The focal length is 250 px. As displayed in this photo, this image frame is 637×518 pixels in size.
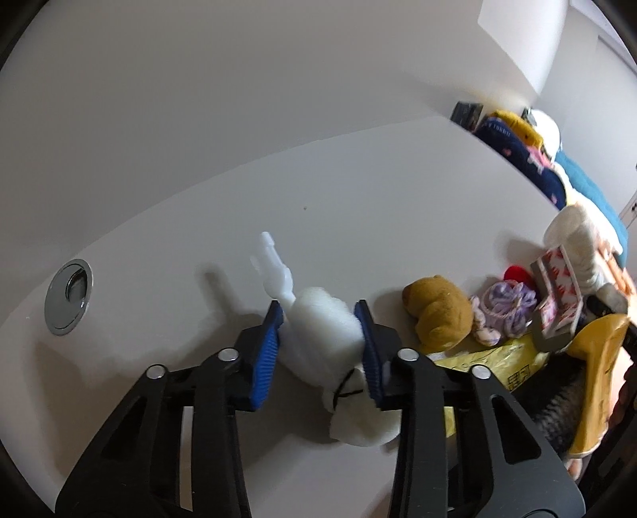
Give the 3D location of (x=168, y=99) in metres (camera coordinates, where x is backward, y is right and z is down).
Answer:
(-0.118, -0.104, -0.105)

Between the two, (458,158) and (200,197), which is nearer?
(200,197)

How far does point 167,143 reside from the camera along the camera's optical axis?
143mm

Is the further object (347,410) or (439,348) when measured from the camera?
(439,348)

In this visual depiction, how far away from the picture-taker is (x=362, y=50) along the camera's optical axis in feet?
0.60

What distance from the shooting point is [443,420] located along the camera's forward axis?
0.05 m

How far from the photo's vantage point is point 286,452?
0.09 meters

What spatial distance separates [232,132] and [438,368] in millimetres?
211

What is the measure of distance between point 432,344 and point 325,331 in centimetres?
6.4

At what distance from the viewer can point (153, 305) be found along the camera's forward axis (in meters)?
0.13

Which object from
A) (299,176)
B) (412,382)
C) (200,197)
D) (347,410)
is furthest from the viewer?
(299,176)

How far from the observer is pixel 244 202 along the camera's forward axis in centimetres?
18.5

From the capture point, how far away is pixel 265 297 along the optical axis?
14.2 cm

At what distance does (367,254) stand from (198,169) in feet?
0.51

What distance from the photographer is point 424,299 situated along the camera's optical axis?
0.430 feet

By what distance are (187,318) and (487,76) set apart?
0.70 m

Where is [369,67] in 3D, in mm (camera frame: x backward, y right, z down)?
(-206, 53, -201)

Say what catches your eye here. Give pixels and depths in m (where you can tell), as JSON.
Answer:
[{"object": "pale grey tabletop", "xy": [358, 191], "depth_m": 0.208}, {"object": "round metal cable grommet", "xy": [69, 296]}, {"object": "yellow snack bag", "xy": [596, 383]}, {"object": "thin black band", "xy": [339, 390]}, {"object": "lilac knitted ball", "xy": [506, 305], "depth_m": 0.128}]
